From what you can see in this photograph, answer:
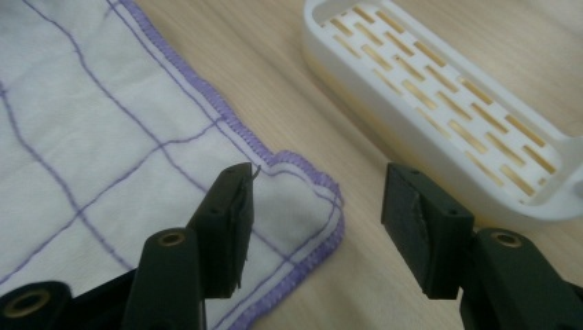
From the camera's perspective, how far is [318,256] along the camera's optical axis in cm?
13.4

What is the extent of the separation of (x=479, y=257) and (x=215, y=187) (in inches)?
2.63

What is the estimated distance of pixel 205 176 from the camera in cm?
14.7

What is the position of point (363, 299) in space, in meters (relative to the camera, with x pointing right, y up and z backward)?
(0.031, -0.057, -0.127)

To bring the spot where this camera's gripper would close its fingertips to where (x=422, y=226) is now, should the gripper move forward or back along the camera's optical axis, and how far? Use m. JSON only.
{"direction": "back", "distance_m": 0.036}

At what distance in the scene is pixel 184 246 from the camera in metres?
0.063

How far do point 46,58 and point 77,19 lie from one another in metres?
0.033

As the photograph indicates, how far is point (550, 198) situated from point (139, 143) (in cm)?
18.8

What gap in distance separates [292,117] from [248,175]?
7.6 centimetres

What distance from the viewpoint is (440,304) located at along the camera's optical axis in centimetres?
12.7

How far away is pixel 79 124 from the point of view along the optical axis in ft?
0.516

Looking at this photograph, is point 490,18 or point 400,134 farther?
point 490,18

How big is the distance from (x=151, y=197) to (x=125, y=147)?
3.2 cm

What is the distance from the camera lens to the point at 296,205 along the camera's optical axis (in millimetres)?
143

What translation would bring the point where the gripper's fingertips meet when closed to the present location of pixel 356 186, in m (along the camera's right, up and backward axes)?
(0.024, -0.004, -0.036)

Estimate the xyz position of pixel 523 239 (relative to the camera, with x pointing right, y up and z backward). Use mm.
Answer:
(51, -17, -65)

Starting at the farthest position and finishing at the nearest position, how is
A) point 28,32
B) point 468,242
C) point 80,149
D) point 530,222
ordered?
point 28,32, point 80,149, point 530,222, point 468,242

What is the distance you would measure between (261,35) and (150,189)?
0.375 ft

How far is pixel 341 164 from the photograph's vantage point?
153 millimetres

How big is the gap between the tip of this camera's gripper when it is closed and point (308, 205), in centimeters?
3.3

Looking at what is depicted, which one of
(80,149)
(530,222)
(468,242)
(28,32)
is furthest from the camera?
(28,32)

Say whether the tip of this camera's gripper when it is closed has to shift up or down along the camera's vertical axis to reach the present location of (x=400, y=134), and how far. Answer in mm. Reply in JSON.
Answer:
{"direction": "up", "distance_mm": 22}

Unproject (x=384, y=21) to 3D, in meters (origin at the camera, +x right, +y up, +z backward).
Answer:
(0.056, 0.086, -0.178)

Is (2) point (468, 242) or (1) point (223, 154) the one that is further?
(1) point (223, 154)

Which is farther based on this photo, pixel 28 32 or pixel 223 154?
pixel 28 32

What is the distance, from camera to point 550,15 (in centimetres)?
20.4

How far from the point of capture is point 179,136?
0.156 meters
